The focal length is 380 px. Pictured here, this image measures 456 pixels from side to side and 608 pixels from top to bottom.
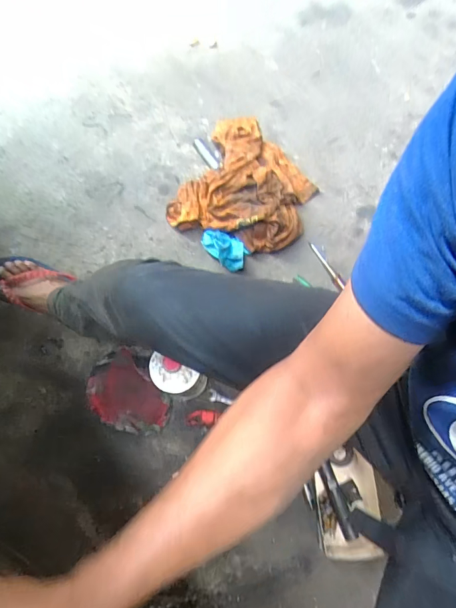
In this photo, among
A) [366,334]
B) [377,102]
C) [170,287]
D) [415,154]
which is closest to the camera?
[415,154]

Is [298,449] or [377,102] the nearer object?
[298,449]

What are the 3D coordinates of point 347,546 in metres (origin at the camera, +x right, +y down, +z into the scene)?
(0.213, 0.433, 0.673)

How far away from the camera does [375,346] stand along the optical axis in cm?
26.3

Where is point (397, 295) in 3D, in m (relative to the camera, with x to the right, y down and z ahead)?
(0.111, -0.005, 0.246)

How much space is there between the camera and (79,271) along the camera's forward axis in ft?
2.787

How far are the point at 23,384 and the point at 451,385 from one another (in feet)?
2.609

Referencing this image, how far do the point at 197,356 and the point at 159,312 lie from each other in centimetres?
6.7

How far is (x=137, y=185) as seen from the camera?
915 mm

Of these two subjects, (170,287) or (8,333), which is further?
(8,333)

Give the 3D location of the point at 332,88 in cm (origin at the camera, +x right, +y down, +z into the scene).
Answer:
(28.1, -58.1, 101.8)

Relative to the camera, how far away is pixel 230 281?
442 mm

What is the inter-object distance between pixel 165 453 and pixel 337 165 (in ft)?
2.567

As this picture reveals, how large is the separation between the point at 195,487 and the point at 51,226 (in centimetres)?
80.7

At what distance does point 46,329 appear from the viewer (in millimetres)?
828

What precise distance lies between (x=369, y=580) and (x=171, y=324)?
0.631 m

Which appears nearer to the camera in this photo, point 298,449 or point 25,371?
point 298,449

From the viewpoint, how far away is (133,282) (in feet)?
1.326

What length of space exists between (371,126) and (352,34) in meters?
0.289

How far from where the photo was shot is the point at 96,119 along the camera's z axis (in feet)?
3.186

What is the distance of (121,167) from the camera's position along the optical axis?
943mm

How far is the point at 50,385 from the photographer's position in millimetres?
797

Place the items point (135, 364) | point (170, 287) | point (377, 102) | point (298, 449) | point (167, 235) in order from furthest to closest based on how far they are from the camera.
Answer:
point (377, 102) > point (167, 235) > point (135, 364) > point (170, 287) > point (298, 449)
